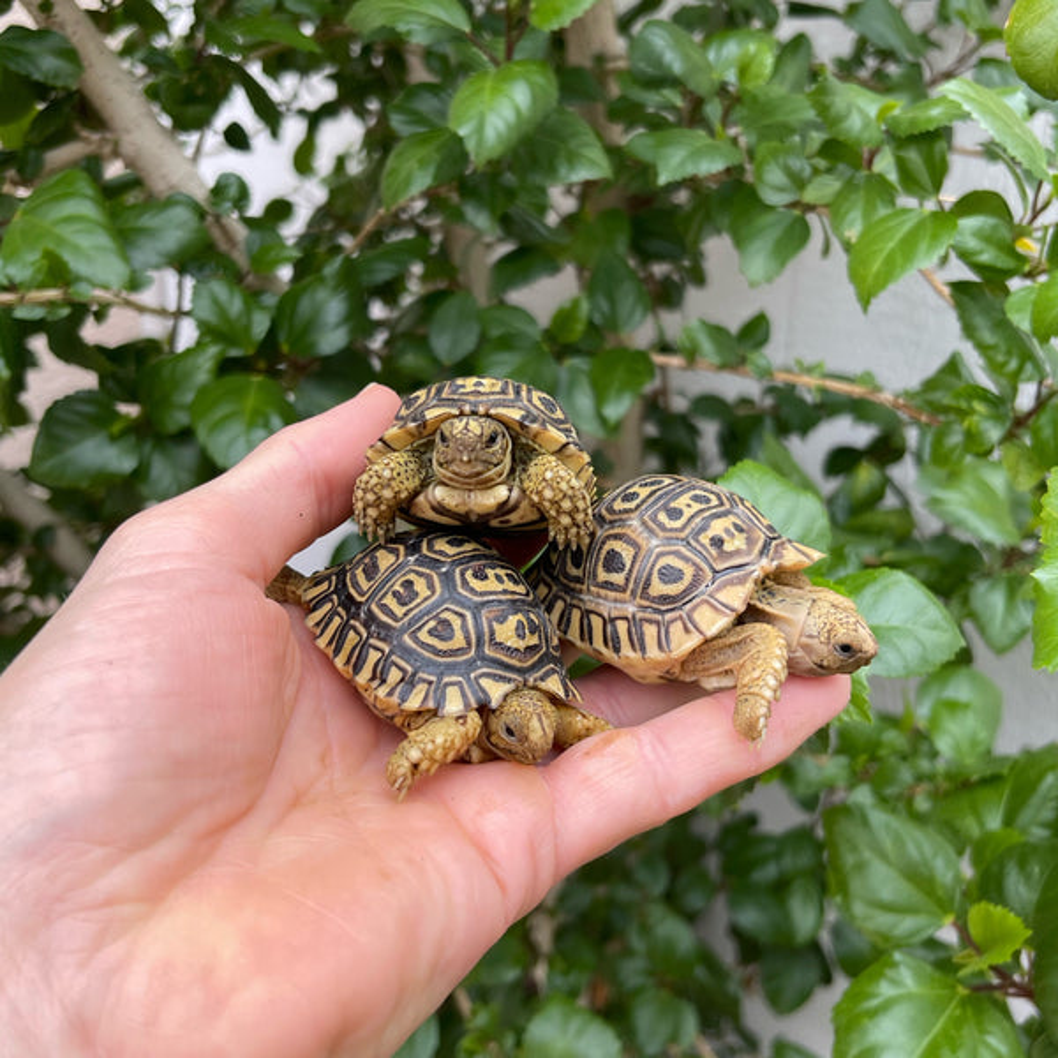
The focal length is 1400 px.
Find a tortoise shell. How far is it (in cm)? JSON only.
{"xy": [660, 570], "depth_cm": 29.3}
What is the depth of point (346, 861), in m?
0.259
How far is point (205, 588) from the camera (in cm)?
27.6
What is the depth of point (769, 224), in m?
0.324
